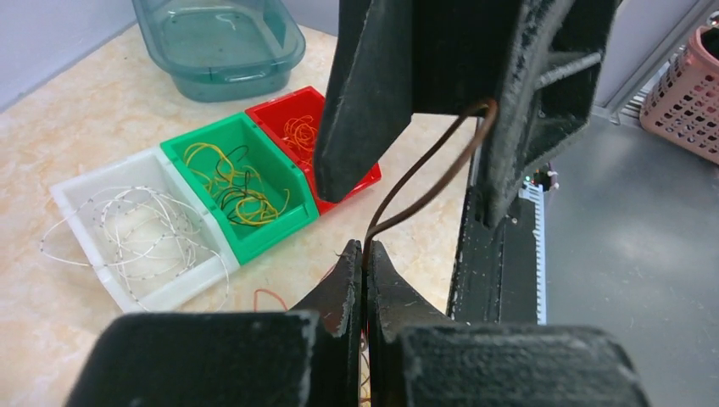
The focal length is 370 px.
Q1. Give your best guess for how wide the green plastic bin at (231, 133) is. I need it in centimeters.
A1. 11.9 cm.

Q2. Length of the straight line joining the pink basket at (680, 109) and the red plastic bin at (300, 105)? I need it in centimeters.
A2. 75.6 cm.

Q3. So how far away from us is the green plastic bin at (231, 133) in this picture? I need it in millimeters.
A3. 507 mm.

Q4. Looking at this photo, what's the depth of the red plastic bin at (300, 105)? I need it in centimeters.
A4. 57.2 cm.

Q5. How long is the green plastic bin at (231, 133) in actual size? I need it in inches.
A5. 7.2 in.

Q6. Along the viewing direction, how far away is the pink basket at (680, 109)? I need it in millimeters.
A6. 732 mm.

